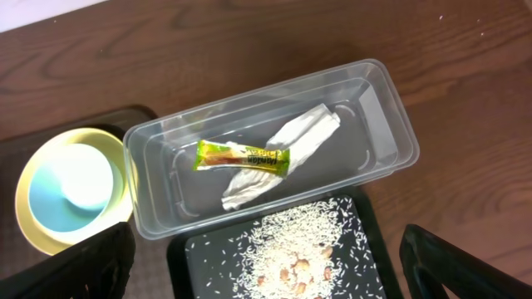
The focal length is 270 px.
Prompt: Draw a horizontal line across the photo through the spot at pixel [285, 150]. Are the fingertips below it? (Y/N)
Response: Y.

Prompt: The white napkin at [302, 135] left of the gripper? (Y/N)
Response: N

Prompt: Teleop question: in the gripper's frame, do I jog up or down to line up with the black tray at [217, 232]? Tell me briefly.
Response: It's down.

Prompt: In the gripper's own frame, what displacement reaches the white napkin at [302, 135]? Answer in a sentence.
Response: The gripper should go 5.2 cm right, 7.0 cm down and 28.0 cm forward.

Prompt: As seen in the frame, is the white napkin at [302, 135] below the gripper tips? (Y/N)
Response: N.

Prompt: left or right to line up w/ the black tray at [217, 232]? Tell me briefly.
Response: Left, judging by the image.

